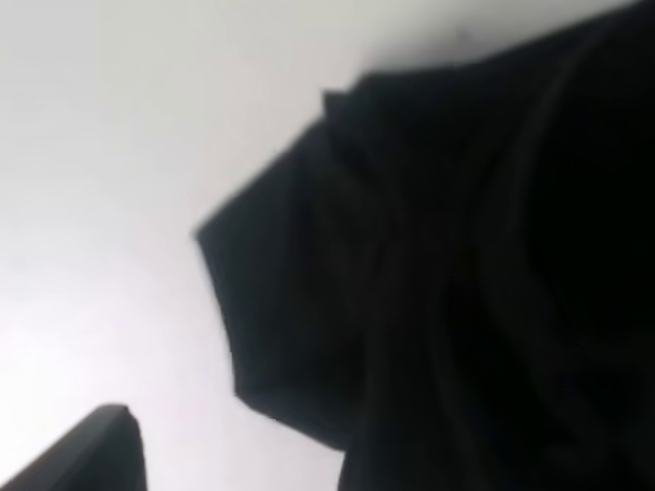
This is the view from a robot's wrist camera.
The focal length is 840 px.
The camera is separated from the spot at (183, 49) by 191 mm.
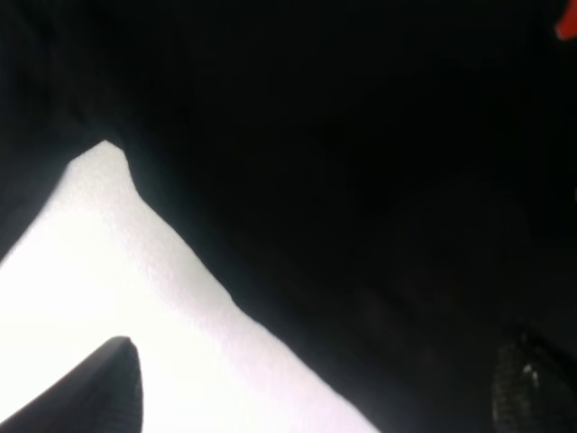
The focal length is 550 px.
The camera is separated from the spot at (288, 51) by 140 mm.
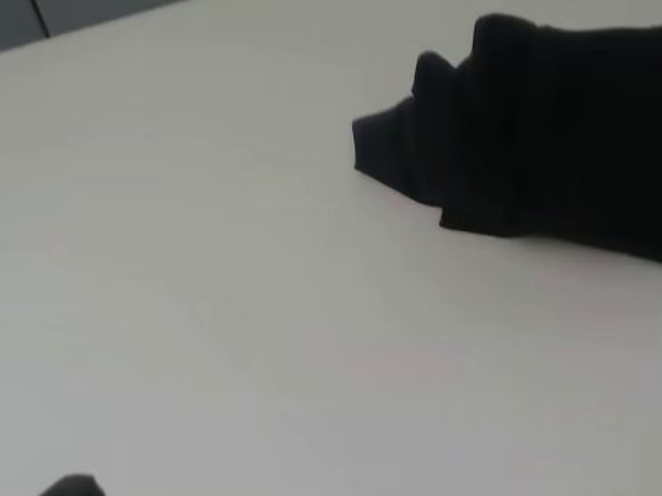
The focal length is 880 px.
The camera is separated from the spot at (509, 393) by 405 mm.
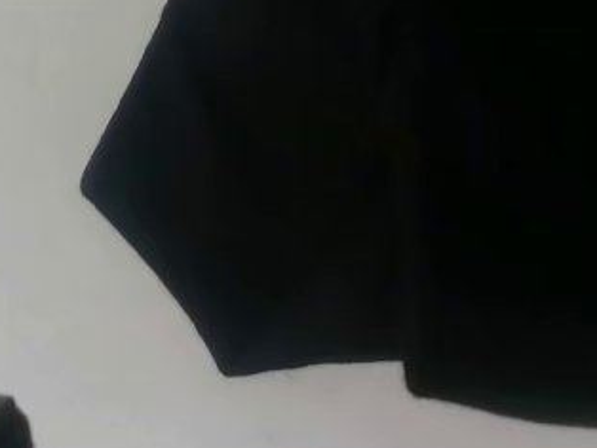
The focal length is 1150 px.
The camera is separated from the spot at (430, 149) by 181 mm.
